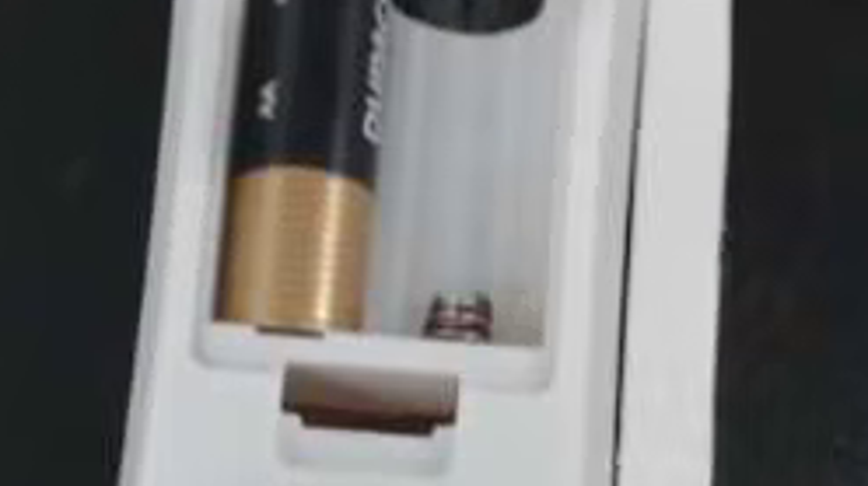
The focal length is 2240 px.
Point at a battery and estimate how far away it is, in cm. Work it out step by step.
Location: (306, 99)
Opposite edges: (241, 77), (380, 89)
Apparent size = sqrt((380 - 241)**2 + (89 - 77)**2) = 140 px
Actual size ~ 1.4 cm
Distance from the camera = focal length * actual size / apparent size = 2240 * 1.4 / 140 = 22.4 cm
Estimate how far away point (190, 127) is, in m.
0.21
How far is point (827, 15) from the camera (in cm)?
24.3
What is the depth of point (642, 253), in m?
0.24
